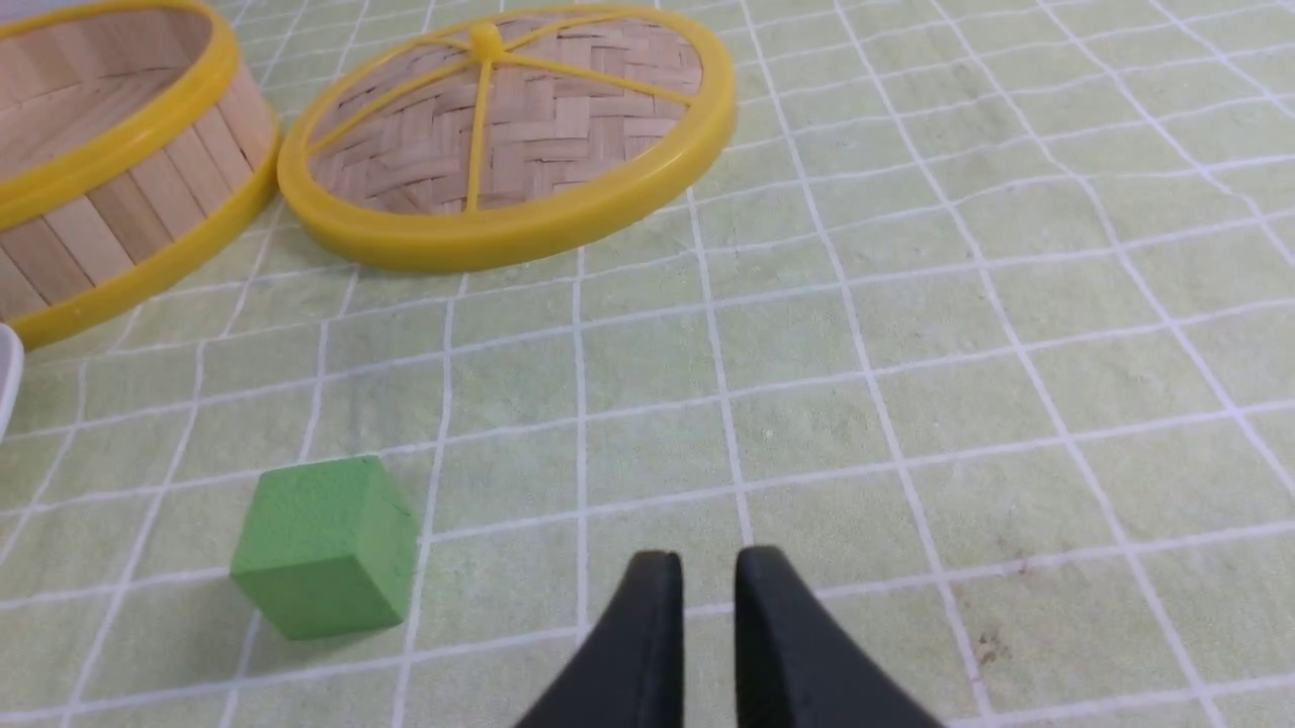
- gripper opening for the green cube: 52 mm
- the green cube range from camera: 244 mm
